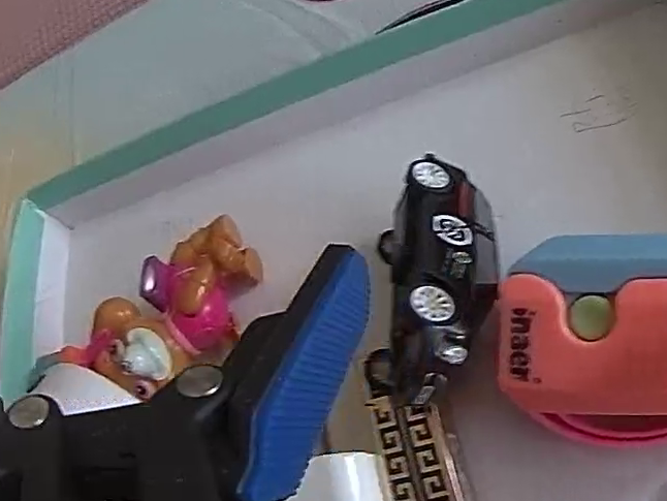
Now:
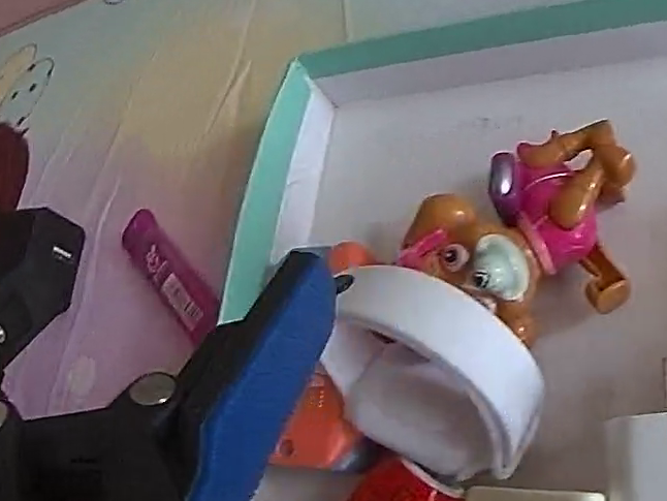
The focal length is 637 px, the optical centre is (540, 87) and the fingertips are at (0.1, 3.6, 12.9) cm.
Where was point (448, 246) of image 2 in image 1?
[112, 342]
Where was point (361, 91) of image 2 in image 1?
[85, 212]
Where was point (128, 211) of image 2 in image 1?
out of view
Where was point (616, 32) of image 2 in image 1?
[255, 124]
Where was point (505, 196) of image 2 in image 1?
[151, 293]
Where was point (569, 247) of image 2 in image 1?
[200, 330]
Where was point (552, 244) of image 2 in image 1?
[184, 329]
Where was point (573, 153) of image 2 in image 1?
[201, 248]
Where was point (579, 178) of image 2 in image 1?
[197, 271]
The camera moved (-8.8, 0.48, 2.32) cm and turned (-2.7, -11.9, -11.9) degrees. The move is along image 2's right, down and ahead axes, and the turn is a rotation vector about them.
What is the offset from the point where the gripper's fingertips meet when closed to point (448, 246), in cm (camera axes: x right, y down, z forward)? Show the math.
Match in image 1: (112, 342)
Lens distortion: too large to triangulate
Depth ≈ 15.9 cm
Right of the camera ≈ -2.4 cm
Down from the camera ≈ 4.1 cm
Offset = (right, down, depth) - fingertips = (-2.4, 4.1, 15.9) - (0.1, 3.6, 12.9) = (-2.5, 0.5, 3.0) cm
Between the fingers? no
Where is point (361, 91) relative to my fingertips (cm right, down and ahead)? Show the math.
Match in image 1: (85, 212)
Lens distortion: too large to triangulate
Depth ≈ 23.5 cm
Right of the camera ≈ -6.8 cm
Down from the camera ≈ 0.1 cm
Offset = (right, down, depth) - fingertips = (-6.8, 0.1, 23.5) - (0.1, 3.6, 12.9) = (-6.9, -3.5, 10.6) cm
Between the fingers? no
